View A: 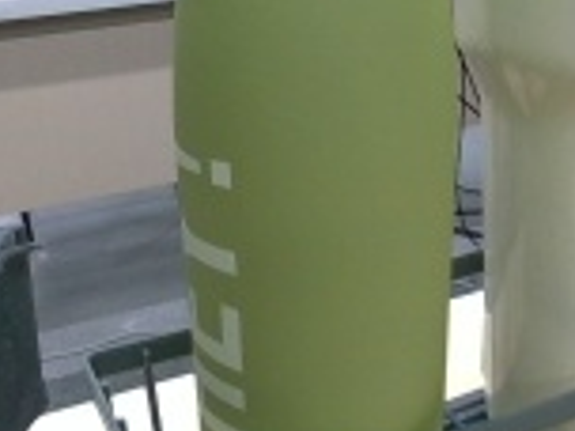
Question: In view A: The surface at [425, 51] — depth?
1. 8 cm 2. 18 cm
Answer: 2

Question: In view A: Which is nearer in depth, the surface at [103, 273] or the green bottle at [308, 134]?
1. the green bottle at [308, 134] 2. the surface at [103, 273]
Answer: 1

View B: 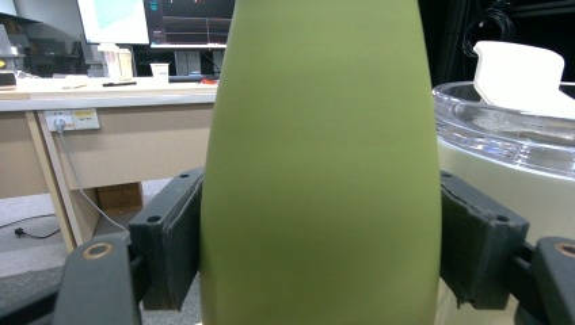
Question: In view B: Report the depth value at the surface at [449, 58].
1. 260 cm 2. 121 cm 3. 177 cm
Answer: 2

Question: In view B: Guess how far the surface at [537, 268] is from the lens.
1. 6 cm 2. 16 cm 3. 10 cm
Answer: 1

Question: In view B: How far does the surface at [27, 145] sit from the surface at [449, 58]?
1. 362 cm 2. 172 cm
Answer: 2

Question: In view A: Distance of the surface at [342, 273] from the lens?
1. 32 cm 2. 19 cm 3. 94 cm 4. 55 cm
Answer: 2

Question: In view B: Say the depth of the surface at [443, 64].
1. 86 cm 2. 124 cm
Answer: 2

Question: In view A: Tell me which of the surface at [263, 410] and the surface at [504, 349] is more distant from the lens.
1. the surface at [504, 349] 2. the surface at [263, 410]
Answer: 1

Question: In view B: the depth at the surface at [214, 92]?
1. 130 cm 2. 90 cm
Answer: 1

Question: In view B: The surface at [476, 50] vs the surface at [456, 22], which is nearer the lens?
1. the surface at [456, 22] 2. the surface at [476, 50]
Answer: 2

